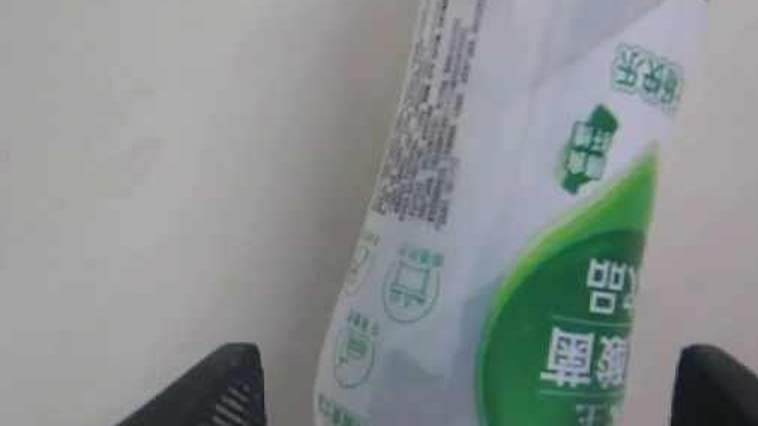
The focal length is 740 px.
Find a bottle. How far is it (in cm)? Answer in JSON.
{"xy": [514, 239], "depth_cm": 12.9}
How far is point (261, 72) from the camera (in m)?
0.20
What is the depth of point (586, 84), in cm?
12.9
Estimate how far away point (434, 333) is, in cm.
12.9
